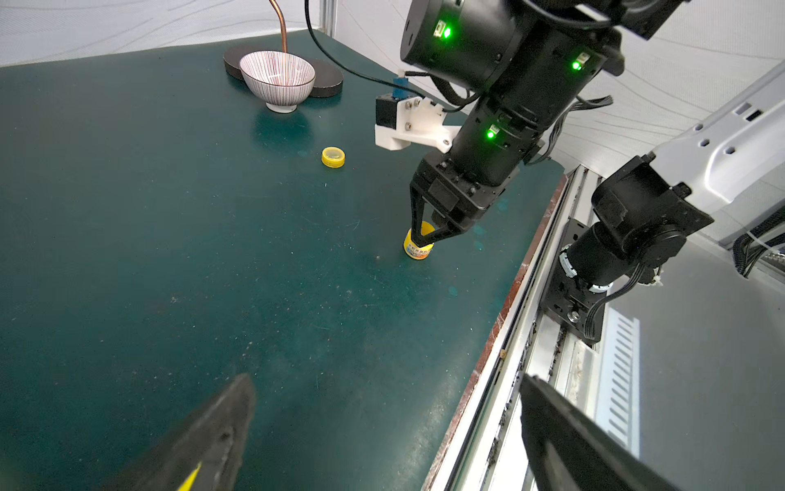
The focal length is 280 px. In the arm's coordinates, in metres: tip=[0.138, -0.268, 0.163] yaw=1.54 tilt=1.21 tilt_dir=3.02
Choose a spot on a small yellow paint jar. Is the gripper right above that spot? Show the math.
Small yellow paint jar: pixel (418, 253)
Spot straight below the gripper: (343, 450)
Gap right in the image ≈ 0.068 m
Gap up in the image ≈ 0.177 m
Image right, in the arm's axes = (cos(yaw), sin(yaw)) = (cos(1.54), sin(1.54)) = (0.031, 1.000)
Image up, in the arm's axes = (-sin(yaw), cos(yaw)) = (-1.000, 0.031)
Move = gap right × image right + gap up × image up = 0.068 × (0.031, 1.000) + 0.177 × (-1.000, 0.031) = (-0.175, 0.073) m
Goal = tip + move = (0.138, -0.268) + (-0.175, 0.073) = (-0.037, -0.195) m
Length of the move = √((-0.175)² + 0.073²) = 0.190 m
Lined up (within 0.02 m)? 0.190 ≥ 0.02, so no
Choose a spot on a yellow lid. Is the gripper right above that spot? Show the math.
Yellow lid: pixel (333, 157)
Spot straight below the gripper: (343, 450)
Gap right in the image ≈ -0.049 m
Gap up in the image ≈ 0.323 m
Image right, in the arm's axes = (cos(yaw), sin(yaw)) = (cos(1.54), sin(1.54)) = (0.031, 1.000)
Image up, in the arm's axes = (-sin(yaw), cos(yaw)) = (-1.000, 0.031)
Move = gap right × image right + gap up × image up = -0.049 × (0.031, 1.000) + 0.323 × (-1.000, 0.031) = (-0.325, -0.039) m
Goal = tip + move = (0.138, -0.268) + (-0.325, -0.039) = (-0.187, -0.307) m
Length of the move = √((-0.325)² + (-0.039)²) = 0.327 m
Lined up (within 0.02 m)? 0.327 ≥ 0.02, so no
